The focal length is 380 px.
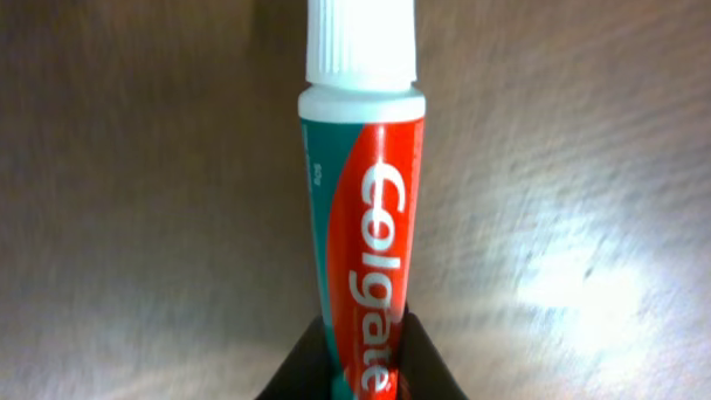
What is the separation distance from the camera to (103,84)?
8.0cm

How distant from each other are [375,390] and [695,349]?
0.308 feet

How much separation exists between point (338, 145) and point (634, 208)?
75 millimetres

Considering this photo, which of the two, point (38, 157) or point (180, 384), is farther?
point (180, 384)

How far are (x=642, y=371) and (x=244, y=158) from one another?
4.84 inches

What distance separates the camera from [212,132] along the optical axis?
0.275 feet

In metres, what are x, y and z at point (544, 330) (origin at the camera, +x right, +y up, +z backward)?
(0.051, -0.035, -0.102)

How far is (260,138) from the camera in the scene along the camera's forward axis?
0.084 metres

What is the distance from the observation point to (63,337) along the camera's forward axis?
0.104m

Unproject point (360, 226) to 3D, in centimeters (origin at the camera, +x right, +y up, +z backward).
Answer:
(0.1, -0.5, -6.6)

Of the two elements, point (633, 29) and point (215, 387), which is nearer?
point (633, 29)

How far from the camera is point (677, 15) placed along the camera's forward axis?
7.5 cm

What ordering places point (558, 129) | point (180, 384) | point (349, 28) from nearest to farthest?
1. point (349, 28)
2. point (558, 129)
3. point (180, 384)

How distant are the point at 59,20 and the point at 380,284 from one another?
83 millimetres

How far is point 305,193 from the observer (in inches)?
3.49

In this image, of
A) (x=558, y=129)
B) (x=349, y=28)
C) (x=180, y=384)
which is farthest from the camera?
(x=180, y=384)

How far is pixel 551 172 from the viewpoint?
8.7 centimetres

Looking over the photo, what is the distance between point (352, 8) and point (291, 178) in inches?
1.57

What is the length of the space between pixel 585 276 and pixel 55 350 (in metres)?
0.145

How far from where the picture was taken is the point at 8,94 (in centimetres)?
8.1

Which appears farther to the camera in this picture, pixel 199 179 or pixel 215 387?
pixel 215 387

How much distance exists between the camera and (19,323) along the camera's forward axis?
10.2 cm

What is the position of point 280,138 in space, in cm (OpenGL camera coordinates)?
(-1.7, 1.4, -8.4)
